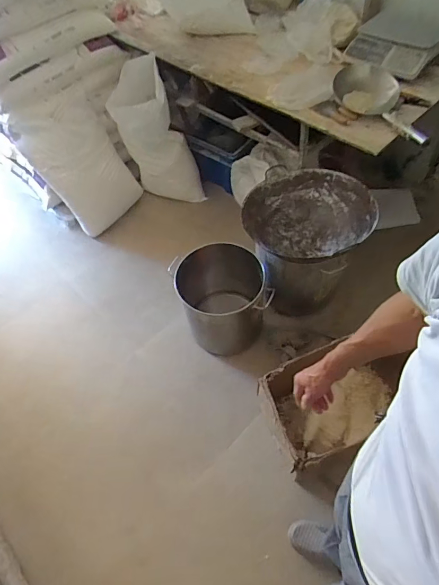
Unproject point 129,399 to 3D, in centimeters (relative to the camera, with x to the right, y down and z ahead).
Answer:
(-43.1, 51.2, 193.5)

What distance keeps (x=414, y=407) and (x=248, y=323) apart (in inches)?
54.77

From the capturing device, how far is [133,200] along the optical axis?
2.705m

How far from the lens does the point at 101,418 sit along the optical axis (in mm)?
1892

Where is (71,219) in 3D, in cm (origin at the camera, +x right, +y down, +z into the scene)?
(-98.3, -48.4, 267.7)

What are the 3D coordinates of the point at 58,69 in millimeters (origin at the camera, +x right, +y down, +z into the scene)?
(-910, -1261, 2282)

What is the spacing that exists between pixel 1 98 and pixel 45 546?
2.124 m

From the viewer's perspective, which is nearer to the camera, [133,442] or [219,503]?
[219,503]

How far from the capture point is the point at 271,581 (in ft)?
4.818

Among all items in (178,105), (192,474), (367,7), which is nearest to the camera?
(192,474)

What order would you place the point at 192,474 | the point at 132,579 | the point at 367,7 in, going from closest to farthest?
the point at 132,579 < the point at 192,474 < the point at 367,7

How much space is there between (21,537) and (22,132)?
6.464 ft

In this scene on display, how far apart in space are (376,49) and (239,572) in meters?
2.264

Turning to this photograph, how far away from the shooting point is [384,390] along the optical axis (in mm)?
1835

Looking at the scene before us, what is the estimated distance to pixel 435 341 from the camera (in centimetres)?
33.2

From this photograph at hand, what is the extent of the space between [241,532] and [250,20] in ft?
8.730

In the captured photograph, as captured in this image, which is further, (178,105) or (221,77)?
(178,105)

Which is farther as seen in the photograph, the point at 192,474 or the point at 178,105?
the point at 178,105

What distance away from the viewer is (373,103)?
1593 mm

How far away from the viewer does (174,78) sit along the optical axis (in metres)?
2.289

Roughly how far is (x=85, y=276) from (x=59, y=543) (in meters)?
1.319

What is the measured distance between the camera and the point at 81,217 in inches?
97.06

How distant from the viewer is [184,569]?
4.949ft
